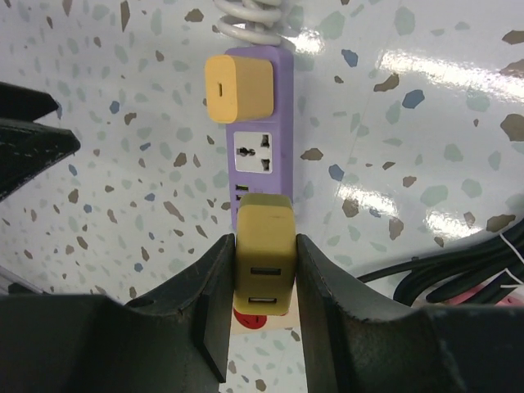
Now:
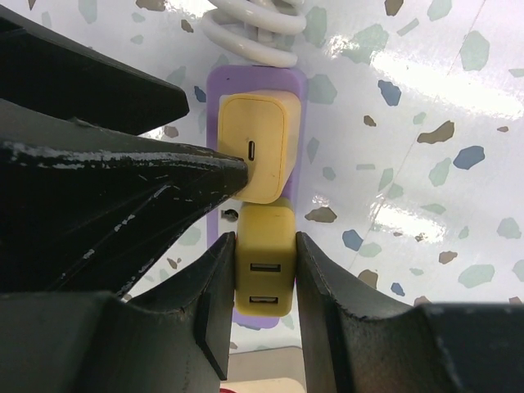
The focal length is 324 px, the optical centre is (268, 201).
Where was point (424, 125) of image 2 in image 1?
[377, 78]
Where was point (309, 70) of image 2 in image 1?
[293, 48]
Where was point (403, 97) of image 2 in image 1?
[360, 60]
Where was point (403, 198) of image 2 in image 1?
[369, 135]
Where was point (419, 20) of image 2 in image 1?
[364, 5]
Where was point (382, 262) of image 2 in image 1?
[360, 189]
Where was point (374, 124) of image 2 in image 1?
[342, 82]
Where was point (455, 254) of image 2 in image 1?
[415, 178]
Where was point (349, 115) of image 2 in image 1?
[324, 77]
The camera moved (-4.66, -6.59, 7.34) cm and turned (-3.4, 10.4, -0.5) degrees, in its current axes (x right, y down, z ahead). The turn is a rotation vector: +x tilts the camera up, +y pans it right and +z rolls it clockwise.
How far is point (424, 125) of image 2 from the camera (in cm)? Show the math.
Match in image 1: (377, 78)
Lens distortion: small
With the camera's turn undone = (377, 78) rotated by (3.4, -10.4, 0.5) degrees = (318, 62)
Disparity in x = 318 - 424 = -106 px
Pixels from centre = 318 - 268 = 50 px
Depth = (focal length × move right - pixels from centre × move ahead) / disparity = (324 × (-4.66) - 50 × 7.34) / (-106) = (-1509.84 - 367) / (-106) = -1876.84 / (-106) = 17.7 cm
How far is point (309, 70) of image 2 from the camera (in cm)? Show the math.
Match in image 1: (293, 48)
Lens distortion: small
With the camera's turn undone = (293, 48) rotated by (3.4, -10.4, 0.5) degrees = (235, 23)
Disparity in x = 235 - 309 = -74 px
Pixels from centre = 235 - 268 = -33 px
Depth = (focal length × move right - pixels from centre × move ahead) / disparity = (324 × (-4.66) - (-33) × 7.34) / (-74) = (-1509.84 - (-242.22)) / (-74) = -1267.62 / (-74) = 17.1 cm
